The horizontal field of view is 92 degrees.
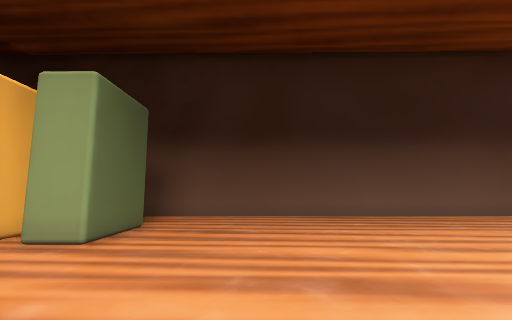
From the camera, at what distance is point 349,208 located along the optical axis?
0.72 meters

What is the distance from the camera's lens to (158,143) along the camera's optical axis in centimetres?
74.9

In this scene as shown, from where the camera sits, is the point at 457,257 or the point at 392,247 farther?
the point at 392,247

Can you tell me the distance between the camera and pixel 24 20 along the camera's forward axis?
630 millimetres

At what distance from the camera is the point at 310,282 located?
0.20 meters

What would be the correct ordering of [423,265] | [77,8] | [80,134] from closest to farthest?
[423,265], [80,134], [77,8]

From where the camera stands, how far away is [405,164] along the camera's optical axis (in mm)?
732

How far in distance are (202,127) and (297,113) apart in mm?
290

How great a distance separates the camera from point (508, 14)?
0.61 metres

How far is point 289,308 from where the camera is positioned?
0.16 meters

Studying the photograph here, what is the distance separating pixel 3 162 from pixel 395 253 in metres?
0.56

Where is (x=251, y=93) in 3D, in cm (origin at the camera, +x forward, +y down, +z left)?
(76.5, -20.3, 1.4)

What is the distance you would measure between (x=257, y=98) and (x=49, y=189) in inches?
21.93

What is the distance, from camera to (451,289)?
185mm

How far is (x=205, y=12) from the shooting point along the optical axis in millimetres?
603

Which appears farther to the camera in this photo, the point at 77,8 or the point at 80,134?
the point at 77,8

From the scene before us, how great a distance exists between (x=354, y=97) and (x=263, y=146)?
0.32 meters

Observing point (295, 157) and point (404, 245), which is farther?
point (295, 157)

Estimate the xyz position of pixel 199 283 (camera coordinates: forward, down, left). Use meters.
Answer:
(0.198, 0.098, 0.045)

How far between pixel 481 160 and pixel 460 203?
0.473 ft

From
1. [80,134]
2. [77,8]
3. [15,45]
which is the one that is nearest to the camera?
[80,134]

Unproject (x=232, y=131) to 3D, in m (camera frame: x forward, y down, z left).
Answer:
(0.751, -0.086, 0.071)

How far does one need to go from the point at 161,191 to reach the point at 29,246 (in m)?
0.40
